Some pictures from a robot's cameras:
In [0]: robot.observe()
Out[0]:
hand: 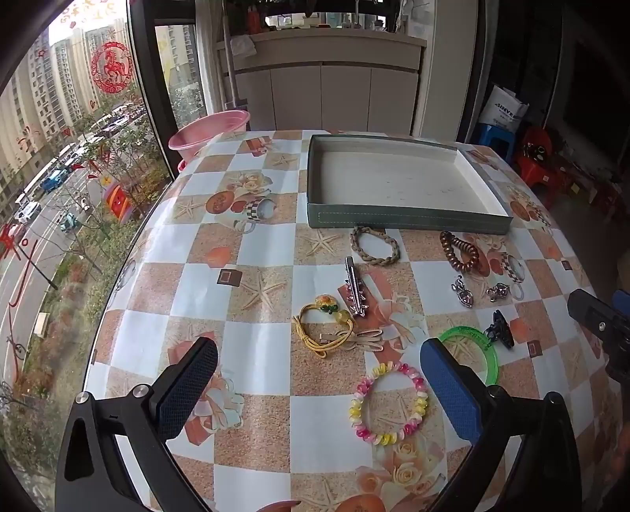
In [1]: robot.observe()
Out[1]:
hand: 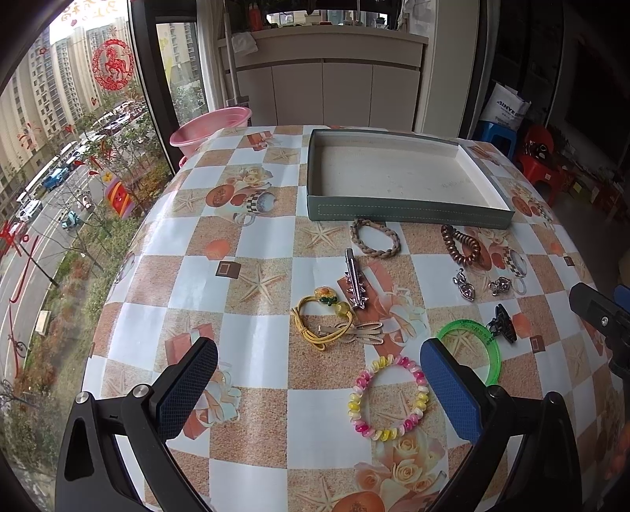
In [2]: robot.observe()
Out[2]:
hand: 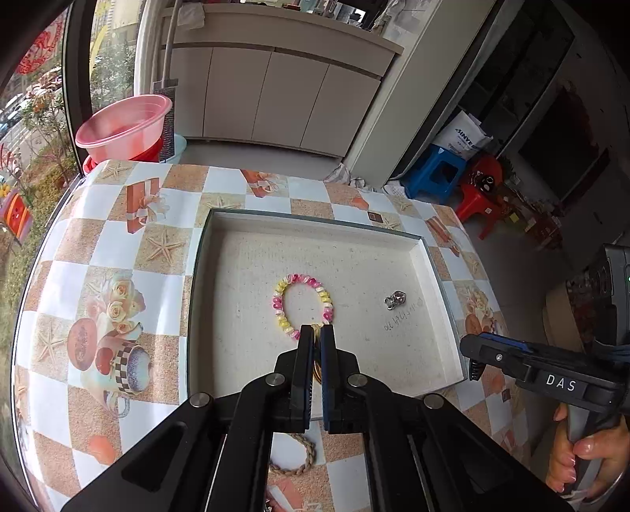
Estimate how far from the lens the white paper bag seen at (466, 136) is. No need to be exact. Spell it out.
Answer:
One hundred ten centimetres
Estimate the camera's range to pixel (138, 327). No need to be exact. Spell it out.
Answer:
Eighteen centimetres
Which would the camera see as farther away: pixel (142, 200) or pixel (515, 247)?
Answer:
Pixel (515, 247)
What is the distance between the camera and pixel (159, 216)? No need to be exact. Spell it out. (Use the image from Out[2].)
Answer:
Twenty-five centimetres
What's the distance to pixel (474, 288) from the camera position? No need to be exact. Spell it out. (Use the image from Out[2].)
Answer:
Thirty-six centimetres
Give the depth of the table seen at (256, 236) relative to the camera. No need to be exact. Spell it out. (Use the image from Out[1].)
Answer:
Twenty-seven centimetres
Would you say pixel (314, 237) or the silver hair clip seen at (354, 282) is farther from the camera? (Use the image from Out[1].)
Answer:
Pixel (314, 237)
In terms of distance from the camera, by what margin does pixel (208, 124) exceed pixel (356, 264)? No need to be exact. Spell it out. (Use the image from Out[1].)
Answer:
Seventy-four centimetres
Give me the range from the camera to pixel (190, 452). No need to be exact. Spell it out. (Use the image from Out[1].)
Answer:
Fourteen centimetres
